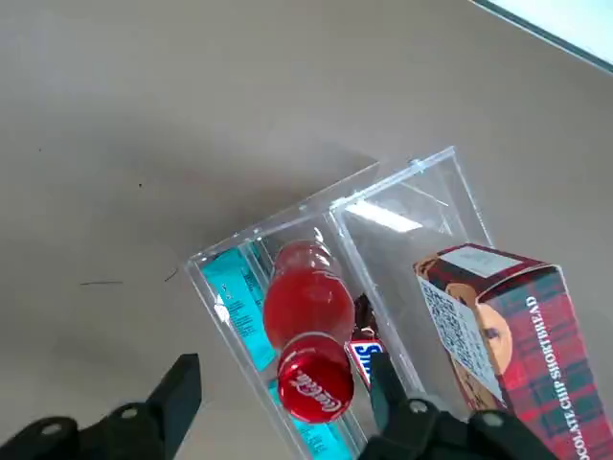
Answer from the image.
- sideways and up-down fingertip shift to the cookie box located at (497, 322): right 9.0 centimeters / up 1.5 centimeters
